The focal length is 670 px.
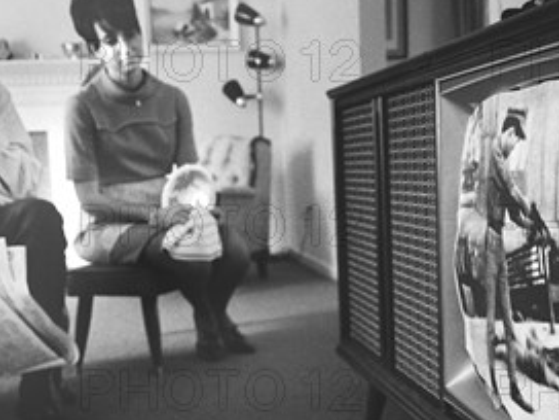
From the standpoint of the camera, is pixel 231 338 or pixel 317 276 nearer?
pixel 231 338

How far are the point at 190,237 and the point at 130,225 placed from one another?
0.62ft

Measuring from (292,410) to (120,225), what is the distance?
0.81m

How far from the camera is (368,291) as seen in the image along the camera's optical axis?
1319 millimetres

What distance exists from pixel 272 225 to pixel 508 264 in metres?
3.41

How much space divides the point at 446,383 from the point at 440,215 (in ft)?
0.83

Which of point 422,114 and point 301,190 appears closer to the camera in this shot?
point 422,114

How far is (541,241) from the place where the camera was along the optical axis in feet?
2.39

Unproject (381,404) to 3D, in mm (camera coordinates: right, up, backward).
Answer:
(206, -394, -1335)

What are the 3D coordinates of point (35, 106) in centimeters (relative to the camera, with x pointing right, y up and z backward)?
(-132, 56, -373)

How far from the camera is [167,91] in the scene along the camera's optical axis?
7.68 ft

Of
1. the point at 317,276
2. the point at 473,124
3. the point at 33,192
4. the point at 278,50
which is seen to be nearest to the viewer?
the point at 473,124

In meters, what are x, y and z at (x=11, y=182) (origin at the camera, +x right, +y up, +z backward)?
(-0.66, 0.07, -1.69)

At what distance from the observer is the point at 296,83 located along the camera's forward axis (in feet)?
13.6

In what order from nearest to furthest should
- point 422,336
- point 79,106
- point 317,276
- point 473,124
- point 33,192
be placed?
point 473,124
point 422,336
point 33,192
point 79,106
point 317,276

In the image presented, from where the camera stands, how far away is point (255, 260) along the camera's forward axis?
377 cm

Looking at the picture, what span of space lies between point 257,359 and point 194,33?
261 cm

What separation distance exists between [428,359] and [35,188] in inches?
45.9

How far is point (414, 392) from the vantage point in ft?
3.65

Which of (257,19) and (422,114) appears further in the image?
(257,19)

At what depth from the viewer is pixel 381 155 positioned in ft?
3.95

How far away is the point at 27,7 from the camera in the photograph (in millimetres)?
3249

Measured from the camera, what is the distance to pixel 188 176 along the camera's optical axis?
87.9 inches
